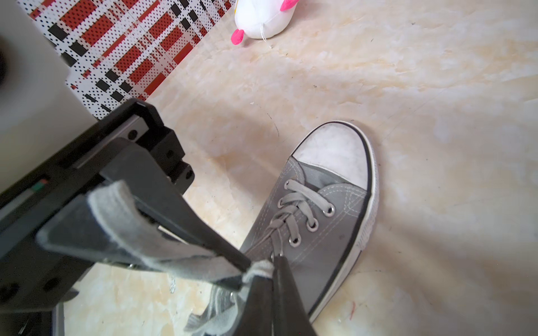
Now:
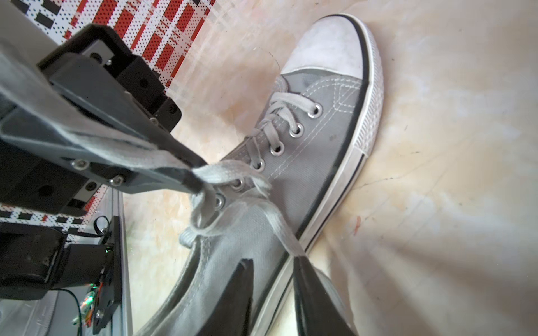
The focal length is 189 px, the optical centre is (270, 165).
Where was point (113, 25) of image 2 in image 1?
[86, 29]
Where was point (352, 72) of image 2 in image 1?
[360, 184]
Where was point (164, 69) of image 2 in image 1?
[138, 83]
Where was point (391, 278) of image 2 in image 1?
out of view
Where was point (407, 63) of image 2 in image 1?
[390, 172]
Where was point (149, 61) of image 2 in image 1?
[122, 72]
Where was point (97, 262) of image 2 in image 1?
[18, 320]
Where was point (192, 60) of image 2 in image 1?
[176, 85]
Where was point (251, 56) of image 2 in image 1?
[248, 109]
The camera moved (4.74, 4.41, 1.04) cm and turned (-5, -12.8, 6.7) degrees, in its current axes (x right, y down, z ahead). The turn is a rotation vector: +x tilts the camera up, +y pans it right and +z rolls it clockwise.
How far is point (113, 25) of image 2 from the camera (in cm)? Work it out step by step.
Match in image 1: (86, 29)
Lens distortion: small, but non-square pixels can throw off triangulation
Depth by eye ≈ 45.2 cm
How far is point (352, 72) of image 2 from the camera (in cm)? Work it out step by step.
Match in image 1: (360, 184)
Lens distortion: small, but non-square pixels can throw off triangulation
Depth by eye ≈ 11.6 cm
